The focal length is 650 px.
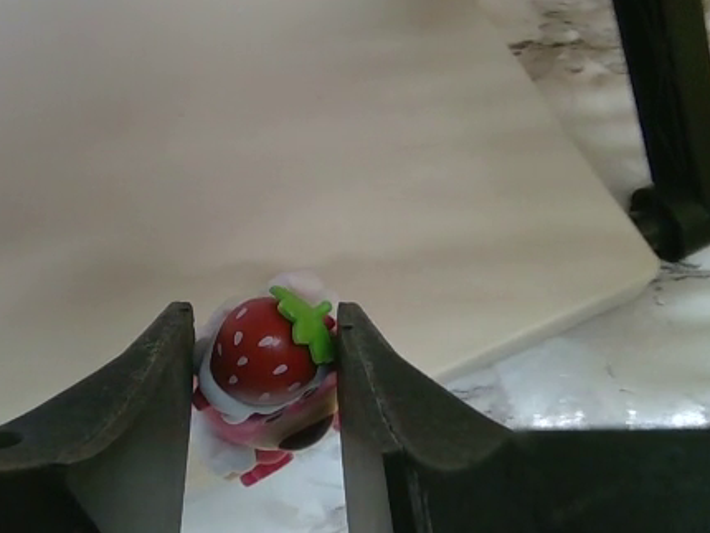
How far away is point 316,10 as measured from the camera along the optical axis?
24.1 cm

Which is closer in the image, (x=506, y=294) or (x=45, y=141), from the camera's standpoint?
(x=506, y=294)

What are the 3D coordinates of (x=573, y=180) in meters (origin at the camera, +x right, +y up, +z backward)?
(0.069, 0.028, -0.212)

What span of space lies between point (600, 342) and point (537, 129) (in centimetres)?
7.3

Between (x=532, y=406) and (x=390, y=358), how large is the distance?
123mm

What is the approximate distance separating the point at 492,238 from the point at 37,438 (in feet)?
0.522

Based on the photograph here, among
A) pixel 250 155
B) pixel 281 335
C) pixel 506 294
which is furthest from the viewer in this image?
pixel 250 155

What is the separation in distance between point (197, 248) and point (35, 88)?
0.100 m

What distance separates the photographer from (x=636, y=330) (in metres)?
0.223

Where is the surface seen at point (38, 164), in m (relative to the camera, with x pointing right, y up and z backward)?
(-0.118, 0.038, -0.230)

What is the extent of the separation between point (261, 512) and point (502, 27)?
0.204 m

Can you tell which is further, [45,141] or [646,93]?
[45,141]

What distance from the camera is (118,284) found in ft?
0.699

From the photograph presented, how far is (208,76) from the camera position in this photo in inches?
9.26

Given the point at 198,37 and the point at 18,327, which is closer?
the point at 18,327

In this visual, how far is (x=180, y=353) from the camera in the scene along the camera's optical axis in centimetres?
11.8

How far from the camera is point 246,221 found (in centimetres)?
21.7

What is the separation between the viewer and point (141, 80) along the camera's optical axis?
238 millimetres

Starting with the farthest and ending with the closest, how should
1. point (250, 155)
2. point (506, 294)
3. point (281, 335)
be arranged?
point (250, 155), point (506, 294), point (281, 335)

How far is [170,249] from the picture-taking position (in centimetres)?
21.5

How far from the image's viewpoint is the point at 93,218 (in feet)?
0.727

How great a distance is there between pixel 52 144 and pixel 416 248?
0.462 ft

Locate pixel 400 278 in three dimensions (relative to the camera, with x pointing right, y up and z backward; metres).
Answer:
(0.014, -0.003, -0.207)
